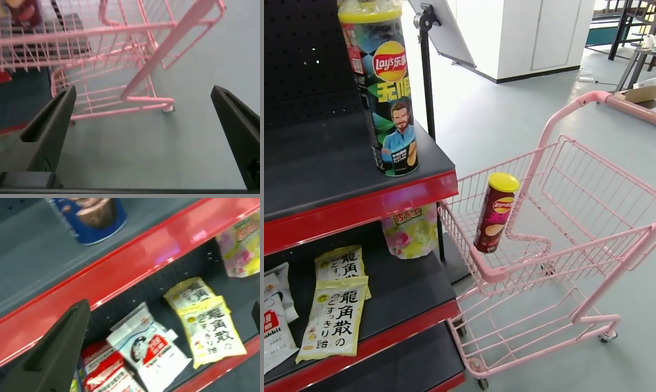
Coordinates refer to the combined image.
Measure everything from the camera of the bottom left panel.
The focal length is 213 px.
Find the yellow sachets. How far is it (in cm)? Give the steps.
Location: (209, 329)
Endpoints: (185, 330), (230, 310)
Span in pixels = √((230 - 185)² + (330 - 310)²) = 49 px
True span ≈ 13.6 cm
Depth = focal length · true span / span in pixels = 213 · 13.6 / 49 = 59.1 cm
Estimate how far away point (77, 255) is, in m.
0.22
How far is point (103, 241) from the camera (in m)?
0.22
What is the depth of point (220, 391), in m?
0.88
